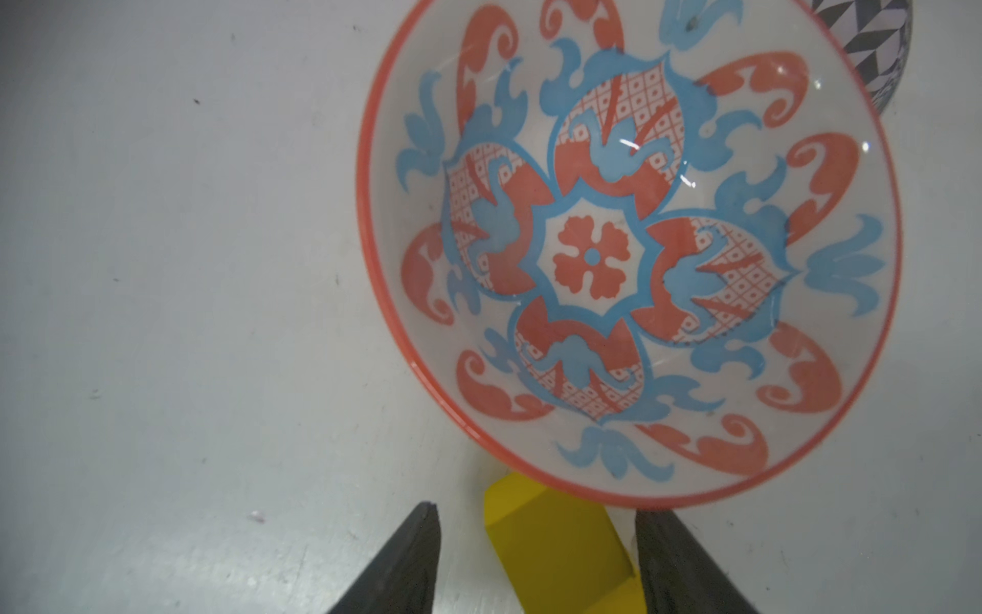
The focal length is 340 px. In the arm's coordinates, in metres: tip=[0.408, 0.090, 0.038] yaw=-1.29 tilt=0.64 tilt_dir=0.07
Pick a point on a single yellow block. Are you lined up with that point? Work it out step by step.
Single yellow block: pixel (558, 543)
Where the gripper would land if lowered vertically: (530, 517)
Gap right in the picture ≈ 0.007 m
Gap up in the picture ≈ -0.005 m
Picture right, in the arm's axes = (cos(yaw), sin(yaw)) = (cos(-1.29), sin(-1.29)) = (0.277, -0.961)
Picture up, in the arm's axes = (-sin(yaw), cos(yaw)) = (0.961, 0.277)
Move = gap right * picture right + gap up * picture up = 0.007 * (0.277, -0.961) + (-0.005) * (0.961, 0.277) = (-0.003, -0.008) m
Target = tip + move = (0.408, 0.090) + (-0.003, -0.008) = (0.405, 0.082) m
Distance to move = sqrt((-0.003)^2 + (-0.008)^2) = 0.009 m
Lined up (within 0.02 m)? 0.009 < 0.02, so yes
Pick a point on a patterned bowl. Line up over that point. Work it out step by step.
Patterned bowl: pixel (627, 159)
Where the gripper would land if lowered vertically: (530, 517)
Gap right in the picture ≈ 0.035 m
Gap up in the picture ≈ 0.106 m
Picture right, in the arm's axes = (cos(yaw), sin(yaw)) = (cos(-1.29), sin(-1.29)) = (0.277, -0.961)
Picture up, in the arm's axes = (-sin(yaw), cos(yaw)) = (0.961, 0.277)
Move = gap right * picture right + gap up * picture up = 0.035 * (0.277, -0.961) + 0.106 * (0.961, 0.277) = (0.112, -0.004) m
Target = tip + move = (0.408, 0.090) + (0.112, -0.004) = (0.520, 0.086) m
Distance to move = sqrt(0.112^2 + (-0.004)^2) = 0.112 m
Lined up before moving (within 0.02 m)? 0.112 >= 0.02, so no
